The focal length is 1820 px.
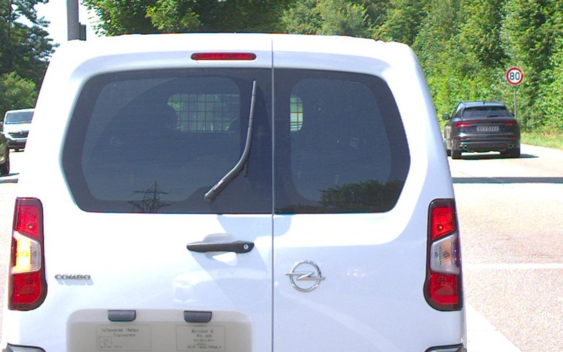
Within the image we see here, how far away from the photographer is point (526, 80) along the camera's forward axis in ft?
245

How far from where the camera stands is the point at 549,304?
566 inches

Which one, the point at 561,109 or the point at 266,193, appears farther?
the point at 561,109

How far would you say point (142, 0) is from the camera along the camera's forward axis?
48.6 meters

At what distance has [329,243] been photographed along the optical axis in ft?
21.7

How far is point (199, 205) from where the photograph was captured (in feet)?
21.8

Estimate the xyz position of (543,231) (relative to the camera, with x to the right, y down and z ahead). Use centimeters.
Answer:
(333, 70, 2317)

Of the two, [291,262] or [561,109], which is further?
[561,109]

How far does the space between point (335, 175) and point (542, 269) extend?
1103 cm

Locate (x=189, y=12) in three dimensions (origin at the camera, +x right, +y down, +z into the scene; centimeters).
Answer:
(-243, -429, 4812)

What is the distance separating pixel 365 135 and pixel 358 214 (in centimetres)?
37

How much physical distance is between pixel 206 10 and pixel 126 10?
8.08 ft

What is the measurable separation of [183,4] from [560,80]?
27.2 m

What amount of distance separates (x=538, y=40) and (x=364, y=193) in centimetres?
6541

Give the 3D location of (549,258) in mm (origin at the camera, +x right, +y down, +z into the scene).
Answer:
(2781, 853, 18899)

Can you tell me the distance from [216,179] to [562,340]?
4685 mm

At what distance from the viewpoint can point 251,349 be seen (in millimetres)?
6599

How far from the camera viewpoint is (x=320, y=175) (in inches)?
263

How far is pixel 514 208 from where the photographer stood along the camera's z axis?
27903 millimetres

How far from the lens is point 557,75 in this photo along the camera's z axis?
7400 centimetres
